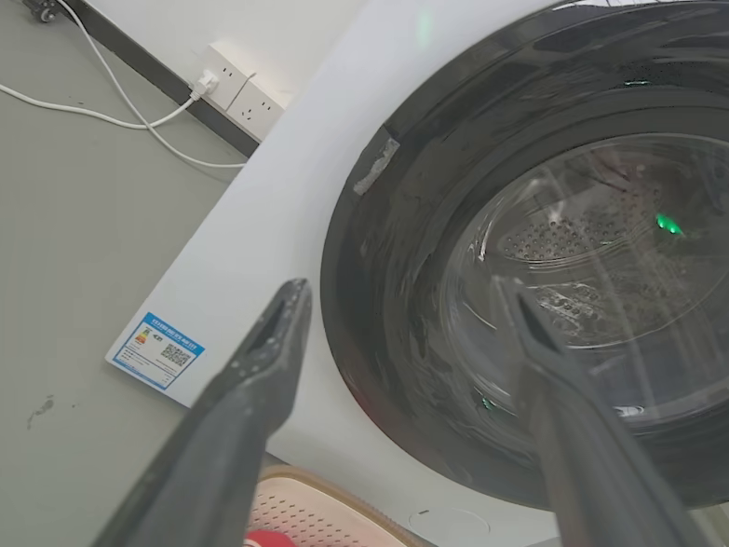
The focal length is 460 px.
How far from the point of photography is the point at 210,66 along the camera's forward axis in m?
0.958

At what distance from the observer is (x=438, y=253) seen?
14.78 inches

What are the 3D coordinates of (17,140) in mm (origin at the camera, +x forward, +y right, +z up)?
(730, -529, 204)

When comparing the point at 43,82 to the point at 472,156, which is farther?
the point at 43,82

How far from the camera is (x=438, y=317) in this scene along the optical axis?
1.369ft

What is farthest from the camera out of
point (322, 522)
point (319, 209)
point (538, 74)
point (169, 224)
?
point (169, 224)

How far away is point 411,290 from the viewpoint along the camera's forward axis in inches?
15.46

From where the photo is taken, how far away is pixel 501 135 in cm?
30.3

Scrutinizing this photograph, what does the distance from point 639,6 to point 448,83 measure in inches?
4.60

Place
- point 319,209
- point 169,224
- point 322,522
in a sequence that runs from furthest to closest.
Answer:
point 169,224 → point 322,522 → point 319,209

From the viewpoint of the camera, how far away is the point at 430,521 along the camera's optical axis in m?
0.657

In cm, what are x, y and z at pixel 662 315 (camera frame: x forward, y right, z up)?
(43.1, 30.1, -4.3)

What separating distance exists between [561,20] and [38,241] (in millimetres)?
693

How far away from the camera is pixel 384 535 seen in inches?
20.92

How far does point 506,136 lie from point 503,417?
0.289 meters

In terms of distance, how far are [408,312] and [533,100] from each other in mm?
204

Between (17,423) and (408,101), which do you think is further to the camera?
(17,423)

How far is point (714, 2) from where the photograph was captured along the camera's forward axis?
0.227m

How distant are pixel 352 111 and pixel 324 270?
0.421 ft

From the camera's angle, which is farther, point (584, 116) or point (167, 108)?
point (167, 108)

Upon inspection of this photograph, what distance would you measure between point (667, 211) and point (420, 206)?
216mm

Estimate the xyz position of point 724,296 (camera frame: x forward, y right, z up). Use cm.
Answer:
(38.8, 33.5, -2.2)

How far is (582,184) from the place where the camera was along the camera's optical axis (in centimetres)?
35.9
